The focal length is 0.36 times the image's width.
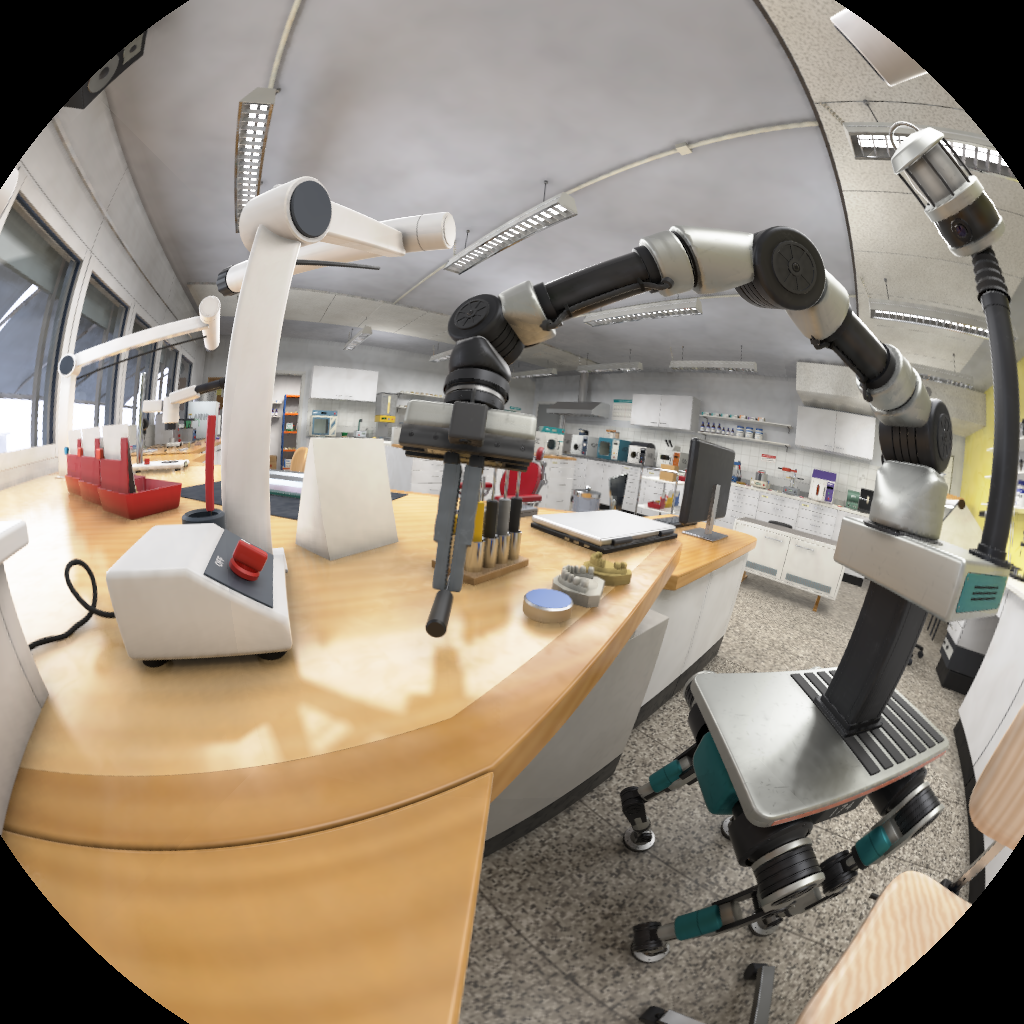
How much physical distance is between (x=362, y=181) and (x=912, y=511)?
2.730 metres

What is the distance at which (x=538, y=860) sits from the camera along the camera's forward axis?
0.683m

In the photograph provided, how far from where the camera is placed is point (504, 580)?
0.469 m

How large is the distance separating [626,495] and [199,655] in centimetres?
615.5

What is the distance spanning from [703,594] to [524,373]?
6.173 m

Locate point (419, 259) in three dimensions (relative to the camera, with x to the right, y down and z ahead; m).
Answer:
(-0.819, -2.235, 2.622)

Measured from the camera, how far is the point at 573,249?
7.522 ft

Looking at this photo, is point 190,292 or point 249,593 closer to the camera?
point 249,593

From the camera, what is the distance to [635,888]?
0.565 m

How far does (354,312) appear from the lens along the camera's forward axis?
3.960m

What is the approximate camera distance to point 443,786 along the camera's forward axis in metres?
0.158

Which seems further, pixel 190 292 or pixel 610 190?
pixel 190 292

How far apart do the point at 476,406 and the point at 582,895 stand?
114.6cm

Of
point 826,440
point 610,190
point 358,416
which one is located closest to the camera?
point 610,190

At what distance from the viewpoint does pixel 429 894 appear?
0.298 feet

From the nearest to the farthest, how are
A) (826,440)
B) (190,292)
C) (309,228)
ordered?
(309,228), (190,292), (826,440)

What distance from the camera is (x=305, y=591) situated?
35.7 cm

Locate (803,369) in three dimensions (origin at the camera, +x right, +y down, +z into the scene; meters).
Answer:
(3.624, -1.772, 3.273)

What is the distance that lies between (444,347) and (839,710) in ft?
22.361

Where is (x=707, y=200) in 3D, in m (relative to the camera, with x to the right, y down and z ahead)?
(1.112, -1.771, 1.319)

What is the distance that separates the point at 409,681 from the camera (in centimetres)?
24.7

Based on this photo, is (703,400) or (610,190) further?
(703,400)

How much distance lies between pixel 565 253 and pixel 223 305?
4091mm
